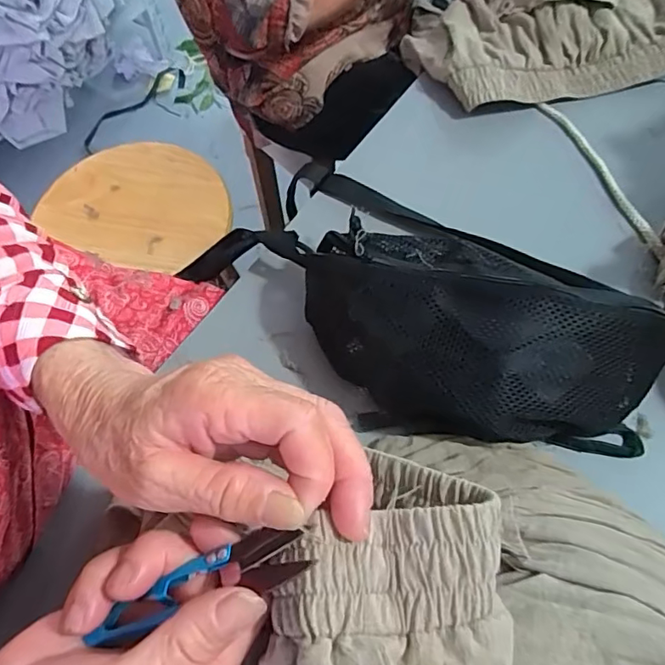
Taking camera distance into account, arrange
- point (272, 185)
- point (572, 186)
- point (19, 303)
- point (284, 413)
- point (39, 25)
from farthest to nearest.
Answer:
point (39, 25) → point (272, 185) → point (572, 186) → point (19, 303) → point (284, 413)

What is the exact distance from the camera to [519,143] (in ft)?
1.81

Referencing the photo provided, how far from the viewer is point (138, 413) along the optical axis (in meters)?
0.19

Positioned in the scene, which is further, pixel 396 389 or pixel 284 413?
pixel 396 389

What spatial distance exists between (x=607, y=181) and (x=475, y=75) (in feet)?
0.54

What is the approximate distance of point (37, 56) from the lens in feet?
4.11

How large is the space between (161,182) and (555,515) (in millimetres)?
684

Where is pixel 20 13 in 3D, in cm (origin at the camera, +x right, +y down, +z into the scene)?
(-70.1, -71.7, 118.9)

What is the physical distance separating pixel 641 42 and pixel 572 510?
0.52 m

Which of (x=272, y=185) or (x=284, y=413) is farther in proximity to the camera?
(x=272, y=185)

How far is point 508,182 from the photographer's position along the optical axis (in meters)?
0.56

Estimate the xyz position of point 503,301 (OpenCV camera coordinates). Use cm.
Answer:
(11.4, -2.1, 36.0)

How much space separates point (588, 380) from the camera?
14.25 inches

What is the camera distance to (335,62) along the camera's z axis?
27.36 inches

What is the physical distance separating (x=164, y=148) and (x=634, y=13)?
24.12 inches

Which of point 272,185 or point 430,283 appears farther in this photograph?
point 272,185

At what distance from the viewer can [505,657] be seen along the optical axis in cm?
19.6

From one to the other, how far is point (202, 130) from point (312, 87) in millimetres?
1075

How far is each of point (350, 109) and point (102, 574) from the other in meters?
0.65

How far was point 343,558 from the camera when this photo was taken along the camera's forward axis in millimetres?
193

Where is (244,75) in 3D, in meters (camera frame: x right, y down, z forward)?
(-0.117, -0.341, 0.708)

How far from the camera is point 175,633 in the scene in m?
0.17

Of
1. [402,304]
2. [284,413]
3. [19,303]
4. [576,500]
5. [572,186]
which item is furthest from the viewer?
[572,186]
